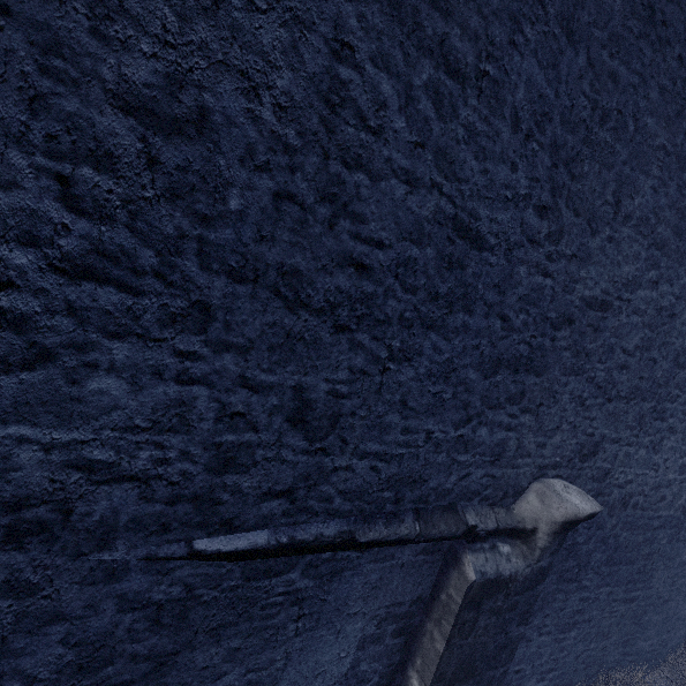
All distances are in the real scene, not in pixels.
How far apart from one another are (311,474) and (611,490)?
403cm

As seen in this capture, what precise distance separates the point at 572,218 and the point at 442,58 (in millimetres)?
1730

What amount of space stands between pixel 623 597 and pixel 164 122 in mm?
7478

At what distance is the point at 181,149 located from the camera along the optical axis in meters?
1.55

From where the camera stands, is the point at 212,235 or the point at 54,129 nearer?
the point at 54,129

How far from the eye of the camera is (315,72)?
1.74 m

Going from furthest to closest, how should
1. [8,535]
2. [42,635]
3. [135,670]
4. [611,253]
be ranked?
[611,253] > [135,670] > [42,635] > [8,535]

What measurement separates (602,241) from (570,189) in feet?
2.20

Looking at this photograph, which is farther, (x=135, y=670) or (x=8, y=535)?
(x=135, y=670)

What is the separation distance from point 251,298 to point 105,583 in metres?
1.62

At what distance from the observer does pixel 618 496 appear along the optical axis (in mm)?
4449

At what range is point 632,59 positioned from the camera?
9.47 feet

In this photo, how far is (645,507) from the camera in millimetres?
4811

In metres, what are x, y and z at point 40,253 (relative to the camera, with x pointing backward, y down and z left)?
(-1.40, -0.34, 1.14)

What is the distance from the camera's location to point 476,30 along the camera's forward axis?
7.02ft

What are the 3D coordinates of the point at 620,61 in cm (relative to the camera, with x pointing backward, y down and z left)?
(-283, -215, -213)

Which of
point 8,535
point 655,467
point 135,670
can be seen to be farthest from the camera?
point 655,467

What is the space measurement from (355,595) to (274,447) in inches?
64.7

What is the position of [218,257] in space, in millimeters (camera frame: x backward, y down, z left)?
(-1726, -396, 581)

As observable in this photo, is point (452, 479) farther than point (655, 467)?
No

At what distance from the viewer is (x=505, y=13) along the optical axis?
2214 mm

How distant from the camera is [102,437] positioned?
5.45 feet

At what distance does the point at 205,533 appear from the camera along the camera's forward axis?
2067 millimetres
